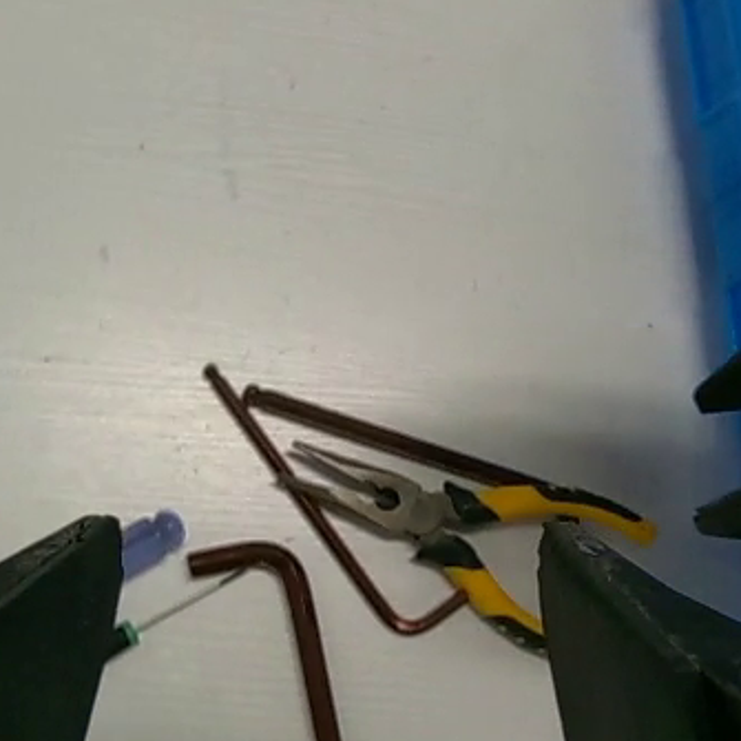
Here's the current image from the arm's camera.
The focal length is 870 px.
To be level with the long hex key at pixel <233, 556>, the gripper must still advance 10.5 centimetres.
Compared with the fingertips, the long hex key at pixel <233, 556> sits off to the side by 4.5 centimetres left.
